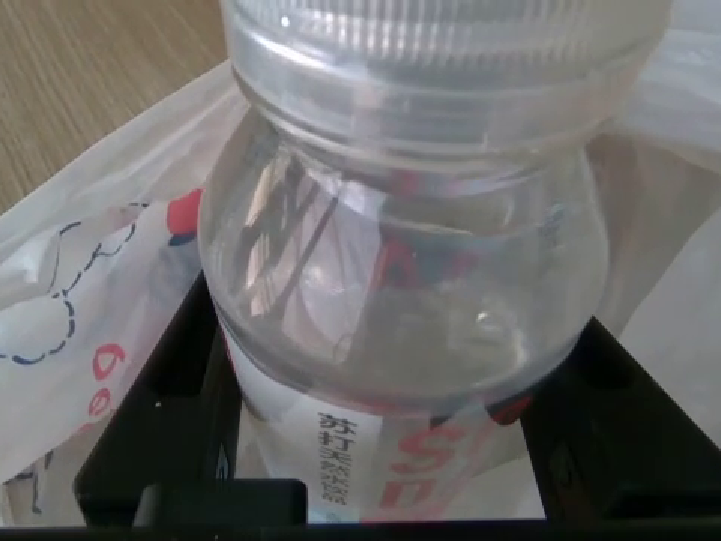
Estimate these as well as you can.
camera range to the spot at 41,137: 0.20 m
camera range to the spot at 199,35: 0.23 m
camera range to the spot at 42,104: 0.21 m
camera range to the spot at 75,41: 0.22 m
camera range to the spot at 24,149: 0.19 m
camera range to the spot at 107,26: 0.23 m
